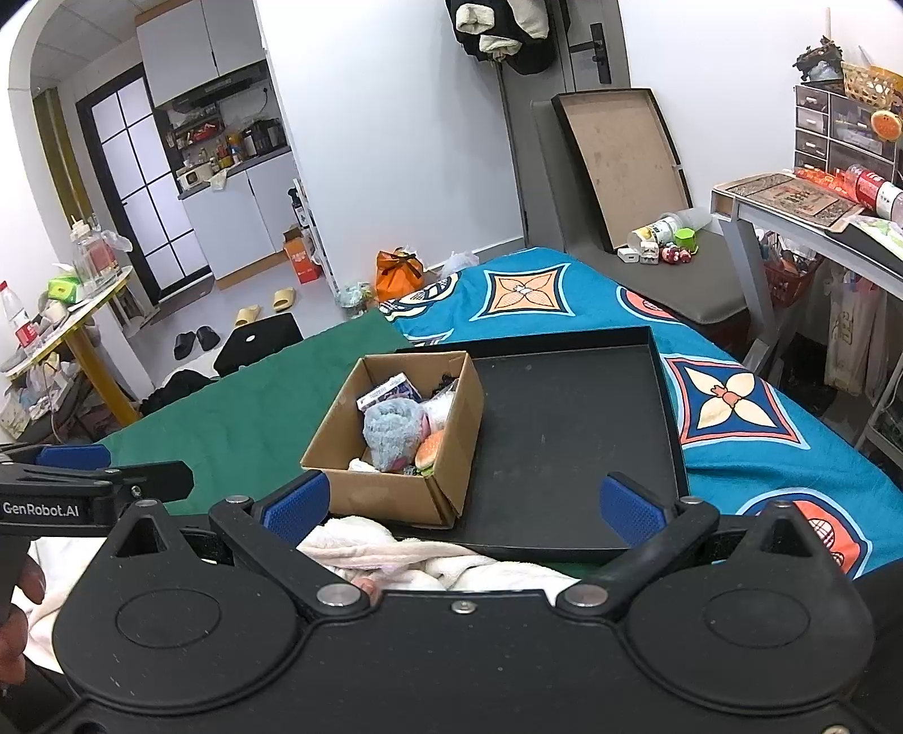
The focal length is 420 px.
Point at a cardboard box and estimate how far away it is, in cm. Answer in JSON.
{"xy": [390, 497], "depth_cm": 40.0}
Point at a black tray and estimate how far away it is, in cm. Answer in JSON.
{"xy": [570, 429], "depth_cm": 50.8}
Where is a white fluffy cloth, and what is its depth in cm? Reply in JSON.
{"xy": [395, 556], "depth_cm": 35.0}
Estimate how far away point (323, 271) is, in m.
2.229
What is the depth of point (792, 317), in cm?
72.7
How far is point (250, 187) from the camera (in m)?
2.278
